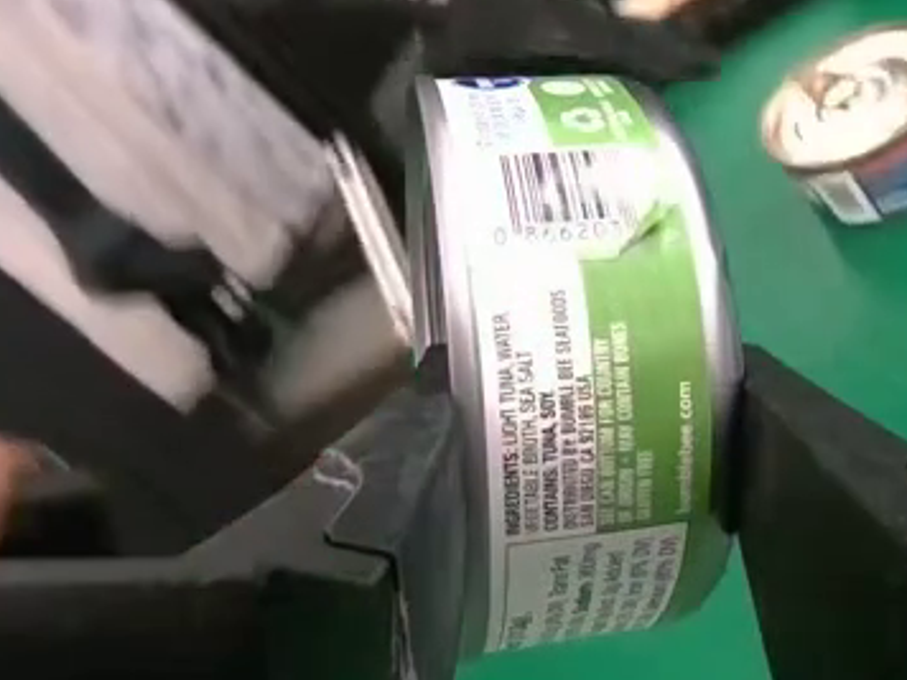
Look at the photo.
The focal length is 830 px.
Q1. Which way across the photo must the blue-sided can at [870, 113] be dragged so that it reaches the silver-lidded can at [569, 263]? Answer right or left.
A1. left

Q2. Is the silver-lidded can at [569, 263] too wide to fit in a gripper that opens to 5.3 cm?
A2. no

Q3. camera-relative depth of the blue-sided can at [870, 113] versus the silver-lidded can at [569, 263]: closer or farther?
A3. farther

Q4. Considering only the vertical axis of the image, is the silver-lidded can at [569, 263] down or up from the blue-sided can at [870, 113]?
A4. down

